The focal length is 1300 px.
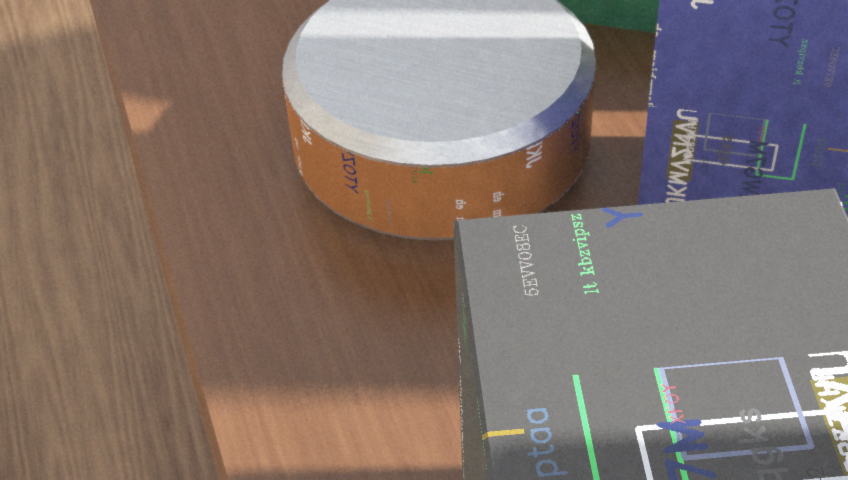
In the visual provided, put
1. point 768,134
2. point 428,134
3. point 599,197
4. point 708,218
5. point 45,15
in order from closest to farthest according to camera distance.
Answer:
1. point 708,218
2. point 768,134
3. point 428,134
4. point 599,197
5. point 45,15

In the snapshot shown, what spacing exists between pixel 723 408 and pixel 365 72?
171 mm

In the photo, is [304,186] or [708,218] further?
[304,186]

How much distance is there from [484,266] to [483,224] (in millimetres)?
10

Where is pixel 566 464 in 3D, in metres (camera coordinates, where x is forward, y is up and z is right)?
(0.193, -0.034, 0.021)

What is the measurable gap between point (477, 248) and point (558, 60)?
0.130 metres

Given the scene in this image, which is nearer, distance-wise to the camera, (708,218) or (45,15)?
(708,218)

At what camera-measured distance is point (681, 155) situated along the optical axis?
0.305m

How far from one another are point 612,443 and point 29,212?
46.99 inches

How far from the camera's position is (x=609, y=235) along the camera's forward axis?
0.226 metres

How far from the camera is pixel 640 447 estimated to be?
0.640ft

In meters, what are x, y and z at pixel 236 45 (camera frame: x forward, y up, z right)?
(0.412, 0.062, -0.060)

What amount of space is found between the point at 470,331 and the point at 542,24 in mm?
162

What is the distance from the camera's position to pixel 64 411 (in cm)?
113.0

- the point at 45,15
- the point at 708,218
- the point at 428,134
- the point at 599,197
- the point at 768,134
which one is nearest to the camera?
the point at 708,218

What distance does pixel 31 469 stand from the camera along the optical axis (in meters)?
1.089

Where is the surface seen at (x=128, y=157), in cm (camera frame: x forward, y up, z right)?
(136.1, 8.7, -31.1)

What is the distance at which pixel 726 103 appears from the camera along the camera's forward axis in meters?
0.291

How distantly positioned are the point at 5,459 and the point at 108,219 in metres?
0.290

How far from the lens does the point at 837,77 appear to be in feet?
0.916

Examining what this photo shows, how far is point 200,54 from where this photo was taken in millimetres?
409

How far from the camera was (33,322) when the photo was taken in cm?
120.4

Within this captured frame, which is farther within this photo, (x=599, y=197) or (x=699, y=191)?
(x=599, y=197)
